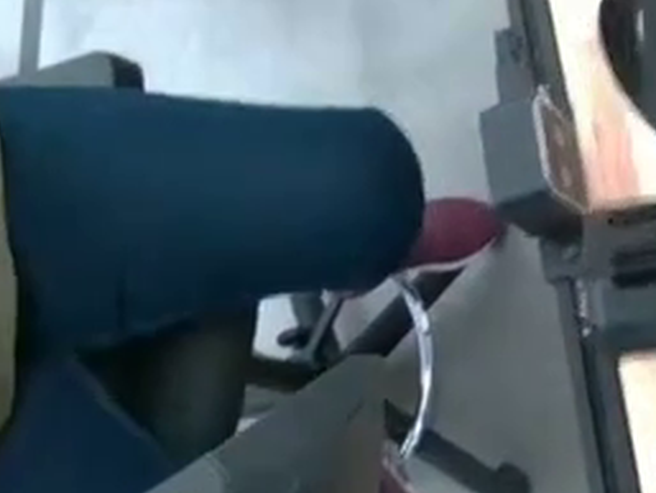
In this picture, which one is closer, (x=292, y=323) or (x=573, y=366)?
(x=573, y=366)

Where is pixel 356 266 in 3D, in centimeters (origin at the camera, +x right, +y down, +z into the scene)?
(3.0, 2.0, 80.9)

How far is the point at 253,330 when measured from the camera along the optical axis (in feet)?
2.83

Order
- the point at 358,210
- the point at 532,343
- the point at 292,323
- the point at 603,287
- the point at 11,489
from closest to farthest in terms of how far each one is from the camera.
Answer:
the point at 603,287 → the point at 11,489 → the point at 358,210 → the point at 532,343 → the point at 292,323

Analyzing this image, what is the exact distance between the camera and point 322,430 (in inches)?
3.27

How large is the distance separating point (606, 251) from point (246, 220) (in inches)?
21.94

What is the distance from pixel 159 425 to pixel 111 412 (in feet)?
0.19

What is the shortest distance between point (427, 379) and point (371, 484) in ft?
4.04

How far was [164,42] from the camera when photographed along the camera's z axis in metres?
2.29

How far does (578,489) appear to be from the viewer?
1187mm

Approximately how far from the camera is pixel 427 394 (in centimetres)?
130.4

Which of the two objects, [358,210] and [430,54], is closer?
[358,210]

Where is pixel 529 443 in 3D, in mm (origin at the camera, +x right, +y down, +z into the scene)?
(315, 306, 1253)

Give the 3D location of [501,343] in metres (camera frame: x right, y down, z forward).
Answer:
(0.285, 0.158, 1.321)

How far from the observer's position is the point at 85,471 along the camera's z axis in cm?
71.5

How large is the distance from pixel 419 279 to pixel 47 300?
2.332 feet

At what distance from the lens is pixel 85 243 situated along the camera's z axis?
2.409ft

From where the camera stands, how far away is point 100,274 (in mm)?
742

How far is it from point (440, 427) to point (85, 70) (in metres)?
0.77

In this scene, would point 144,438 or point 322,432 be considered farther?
point 144,438

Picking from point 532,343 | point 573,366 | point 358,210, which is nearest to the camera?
point 573,366

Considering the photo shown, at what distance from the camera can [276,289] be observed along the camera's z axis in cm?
81.3

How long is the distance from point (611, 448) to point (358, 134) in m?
0.52
